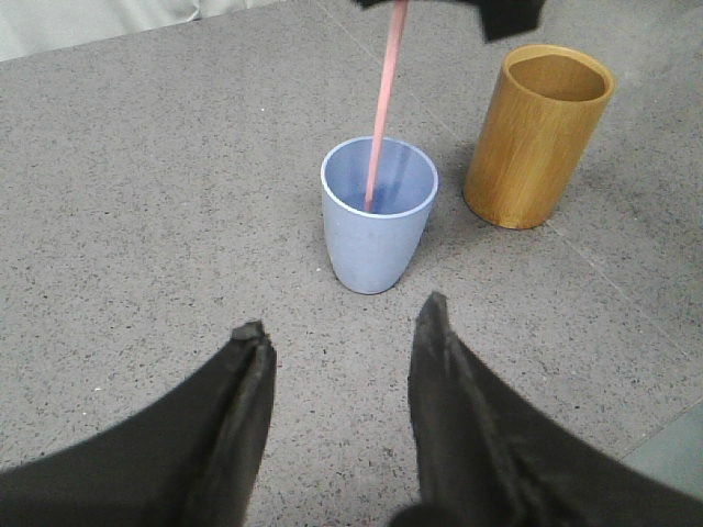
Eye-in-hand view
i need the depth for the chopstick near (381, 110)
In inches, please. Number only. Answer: 12.8
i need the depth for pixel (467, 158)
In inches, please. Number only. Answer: 21.0
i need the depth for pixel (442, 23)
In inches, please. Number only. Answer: 27.8
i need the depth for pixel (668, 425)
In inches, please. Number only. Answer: 14.5
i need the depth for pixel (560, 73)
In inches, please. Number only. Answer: 17.2
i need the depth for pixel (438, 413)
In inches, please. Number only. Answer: 4.0
